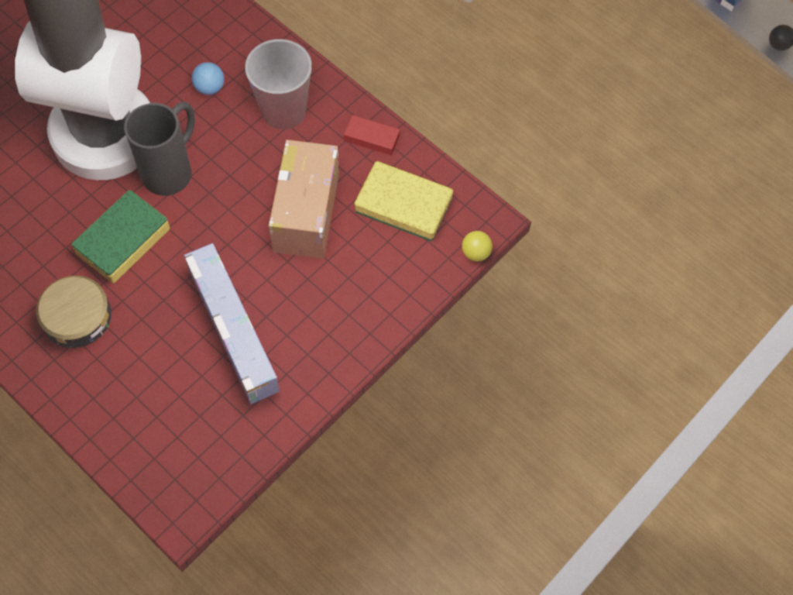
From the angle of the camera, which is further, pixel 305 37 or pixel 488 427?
pixel 305 37

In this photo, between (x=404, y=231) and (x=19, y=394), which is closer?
(x=19, y=394)

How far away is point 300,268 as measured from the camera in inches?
57.30

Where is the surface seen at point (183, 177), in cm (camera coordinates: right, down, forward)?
(-27.4, -15.4, 148.1)

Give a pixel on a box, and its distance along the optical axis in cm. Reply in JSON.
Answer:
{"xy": [304, 199], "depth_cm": 141.6}

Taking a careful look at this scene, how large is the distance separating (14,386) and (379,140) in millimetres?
555

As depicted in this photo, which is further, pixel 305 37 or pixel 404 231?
pixel 305 37

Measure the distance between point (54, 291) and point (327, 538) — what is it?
0.803 meters

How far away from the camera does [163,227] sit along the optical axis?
4.777ft

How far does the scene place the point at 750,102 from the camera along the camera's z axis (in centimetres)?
241.9

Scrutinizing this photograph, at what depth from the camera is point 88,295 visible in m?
1.395

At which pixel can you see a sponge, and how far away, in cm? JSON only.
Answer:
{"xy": [403, 201], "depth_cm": 147.1}

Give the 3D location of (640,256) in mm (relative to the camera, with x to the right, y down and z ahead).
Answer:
(479, -81, 2259)

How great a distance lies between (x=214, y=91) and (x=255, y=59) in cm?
9.2

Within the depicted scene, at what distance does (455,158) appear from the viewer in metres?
2.346

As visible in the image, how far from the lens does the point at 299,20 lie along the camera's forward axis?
8.161ft

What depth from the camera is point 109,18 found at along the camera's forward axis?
5.302ft

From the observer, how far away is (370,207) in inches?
57.74

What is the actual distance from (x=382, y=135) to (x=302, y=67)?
0.137 m
